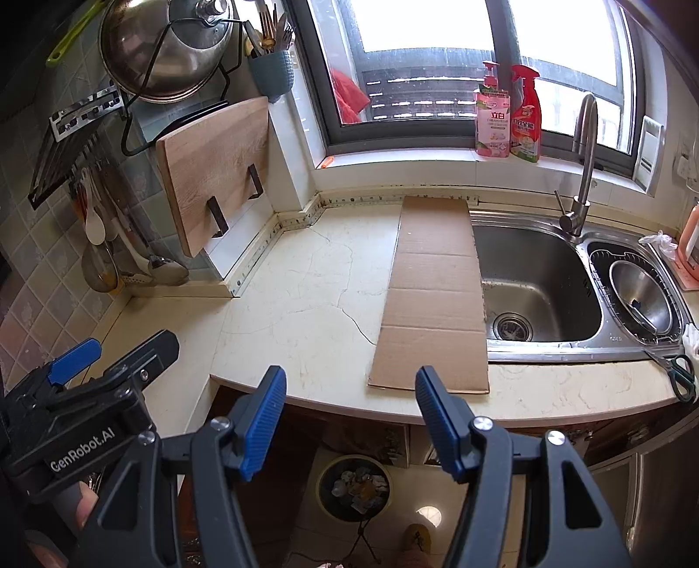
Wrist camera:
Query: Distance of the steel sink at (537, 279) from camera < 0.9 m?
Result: Yep.
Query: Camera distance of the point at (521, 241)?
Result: About 0.566 m.
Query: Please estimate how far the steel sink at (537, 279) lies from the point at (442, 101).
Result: About 0.580 m.
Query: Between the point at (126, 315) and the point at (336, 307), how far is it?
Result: About 0.704 m.
